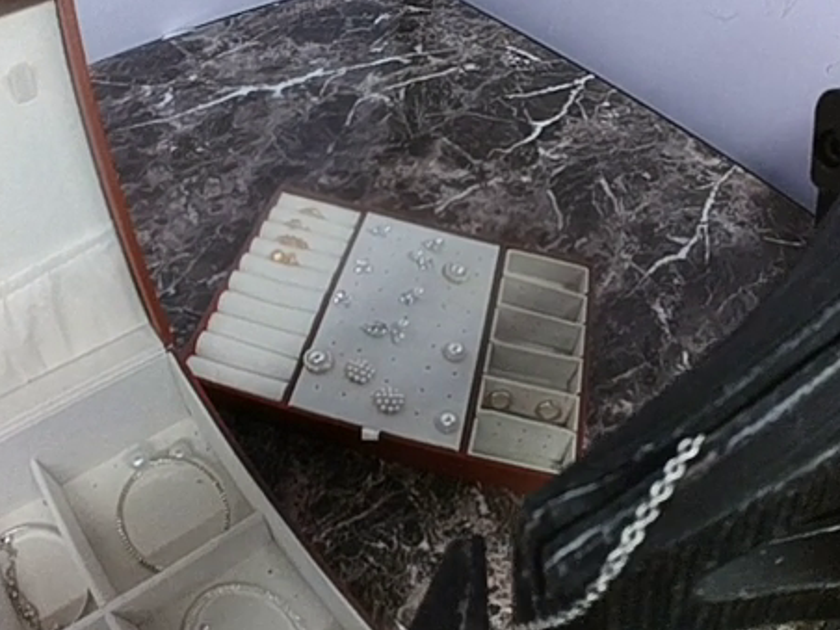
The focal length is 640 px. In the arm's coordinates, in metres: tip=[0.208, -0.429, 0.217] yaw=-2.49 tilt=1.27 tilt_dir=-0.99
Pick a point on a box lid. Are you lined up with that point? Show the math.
Box lid: at (4, 118)
Where the gripper would land if lowered vertically: (501, 560)
Error right in the image ≈ -0.181 m
Error up in the image ≈ 0.137 m
Image right, in the arm's axes = (cos(yaw), sin(yaw)) = (cos(-2.49), sin(-2.49)) = (-0.795, -0.606)
Image up, in the arm's axes = (-sin(yaw), cos(yaw)) = (0.606, -0.795)
Move = error right × image right + error up × image up = -0.181 × (-0.795, -0.606) + 0.137 × (0.606, -0.795) = (0.227, 0.001) m
Target = tip + move = (0.208, -0.429) + (0.227, 0.001) = (0.435, -0.428) m
Length of the move = √(0.227² + 0.001²) = 0.227 m
Lined up (within 0.02 m)? 0.227 ≥ 0.02, so no
